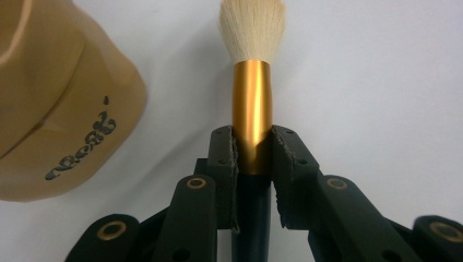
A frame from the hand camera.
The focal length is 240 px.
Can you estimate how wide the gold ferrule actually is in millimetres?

15 millimeters.

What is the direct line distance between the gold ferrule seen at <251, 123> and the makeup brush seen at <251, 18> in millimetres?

40 millimeters.

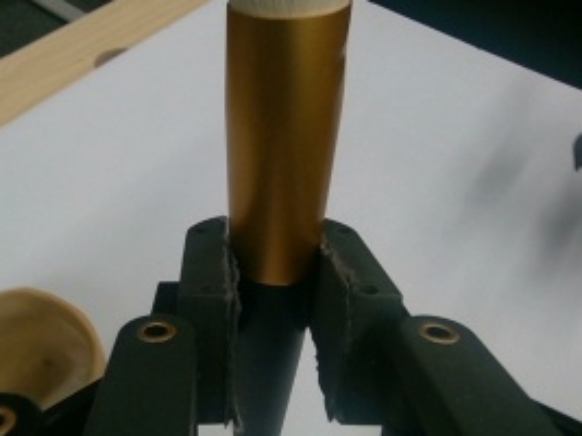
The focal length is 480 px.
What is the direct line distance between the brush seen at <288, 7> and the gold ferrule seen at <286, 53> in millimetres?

6 millimeters.

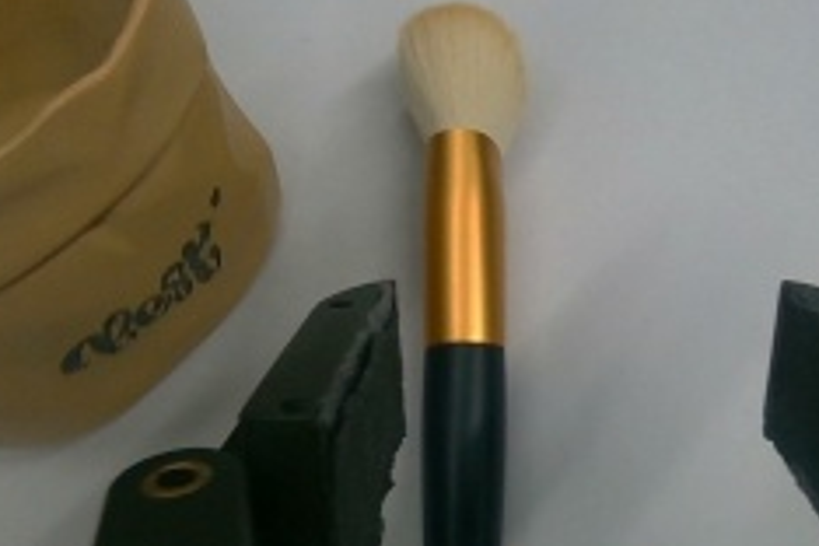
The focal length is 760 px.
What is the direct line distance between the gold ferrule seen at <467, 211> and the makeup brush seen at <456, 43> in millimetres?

41 millimeters.

